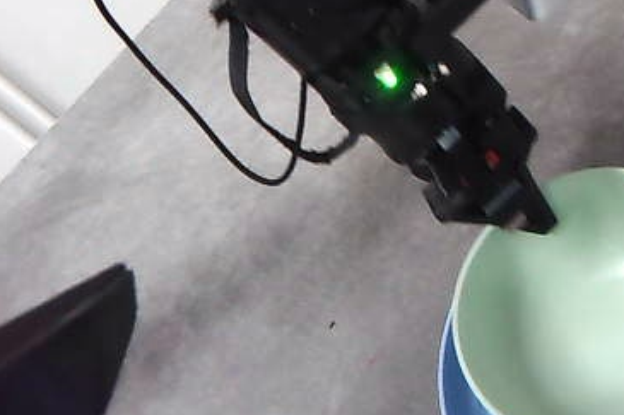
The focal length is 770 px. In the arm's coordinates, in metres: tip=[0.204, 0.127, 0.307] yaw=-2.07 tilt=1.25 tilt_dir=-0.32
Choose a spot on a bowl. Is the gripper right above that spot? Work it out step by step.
Bowl: at (600, 328)
Going straight down, the gripper lands: below the image
Gap right in the image ≈ -0.030 m
Gap up in the image ≈ 0.139 m
Image right, in the arm's axes = (cos(yaw), sin(yaw)) = (cos(-2.07), sin(-2.07)) = (-0.479, -0.878)
Image up, in the arm's axes = (-sin(yaw), cos(yaw)) = (0.878, -0.479)
Move = gap right · image right + gap up · image up = -0.030 · (-0.479, -0.878) + 0.139 · (0.878, -0.479) = (0.136, -0.040) m
Goal = tip + move = (0.204, 0.127) + (0.136, -0.040) = (0.340, 0.087) m
Distance to move = √(0.136² + (-0.040)²) = 0.142 m
Lined up (within 0.02 m)? 0.142 ≥ 0.02, so no
